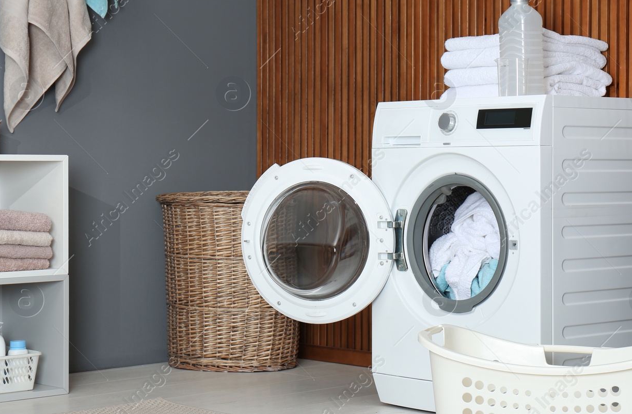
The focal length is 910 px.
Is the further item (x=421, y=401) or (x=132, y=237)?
(x=132, y=237)

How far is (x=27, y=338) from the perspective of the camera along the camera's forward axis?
3325 mm

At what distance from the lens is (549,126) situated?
2.48 m

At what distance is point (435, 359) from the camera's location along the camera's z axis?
228 cm

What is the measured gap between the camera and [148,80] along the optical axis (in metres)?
3.81

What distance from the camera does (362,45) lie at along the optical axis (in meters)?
3.74

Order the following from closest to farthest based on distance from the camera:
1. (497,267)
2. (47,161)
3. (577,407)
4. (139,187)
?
(577,407)
(497,267)
(47,161)
(139,187)

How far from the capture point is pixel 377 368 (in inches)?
114

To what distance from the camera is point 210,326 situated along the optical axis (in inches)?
141

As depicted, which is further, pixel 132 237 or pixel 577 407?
pixel 132 237

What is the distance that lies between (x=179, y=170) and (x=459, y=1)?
1380 millimetres

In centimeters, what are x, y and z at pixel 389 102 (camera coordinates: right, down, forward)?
(23, -33, 288)

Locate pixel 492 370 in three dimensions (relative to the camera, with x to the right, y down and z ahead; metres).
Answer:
(0.43, 0.40, 2.20)

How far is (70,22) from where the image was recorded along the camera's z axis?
3.44 m

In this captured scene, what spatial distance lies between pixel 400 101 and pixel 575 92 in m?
0.61

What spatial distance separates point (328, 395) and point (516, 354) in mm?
882

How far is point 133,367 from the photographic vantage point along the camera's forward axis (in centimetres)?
371

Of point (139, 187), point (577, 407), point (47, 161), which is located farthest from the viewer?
point (139, 187)

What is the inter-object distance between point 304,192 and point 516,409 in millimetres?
1062

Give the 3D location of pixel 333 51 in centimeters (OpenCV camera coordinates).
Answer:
(7, -66, 385)

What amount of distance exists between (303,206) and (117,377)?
1.09m

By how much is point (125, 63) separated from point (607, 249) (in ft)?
6.88

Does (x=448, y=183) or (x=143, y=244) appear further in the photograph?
(x=143, y=244)
